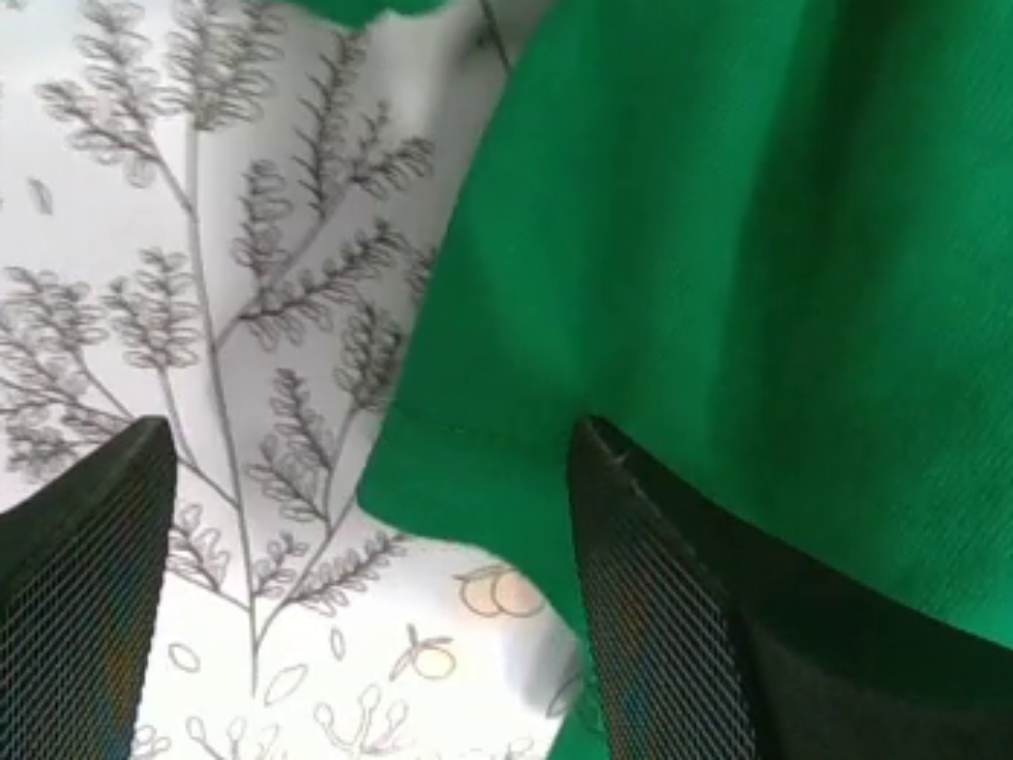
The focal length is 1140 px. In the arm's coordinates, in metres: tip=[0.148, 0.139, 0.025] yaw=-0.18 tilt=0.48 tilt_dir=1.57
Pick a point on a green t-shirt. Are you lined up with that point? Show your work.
Green t-shirt: pixel (889, 181)
Going straight down, the gripper lands at: (376, 399)
Gap right in the image ≈ 0.051 m
Gap up in the image ≈ 0.046 m
Image right, in the arm's axes = (cos(yaw), sin(yaw)) = (cos(-0.18), sin(-0.18)) = (0.984, -0.179)
Image up, in the arm's axes = (-sin(yaw), cos(yaw)) = (0.179, 0.984)
Move = gap right × image right + gap up × image up = 0.051 × (0.984, -0.179) + 0.046 × (0.179, 0.984) = (0.058, 0.036) m
New position = tip + move = (0.148, 0.139) + (0.058, 0.036) = (0.206, 0.175) m
Distance to move = √(0.058² + 0.036²) = 0.068 m
Lined up (within 0.02 m)? 0.068 ≥ 0.02, so no
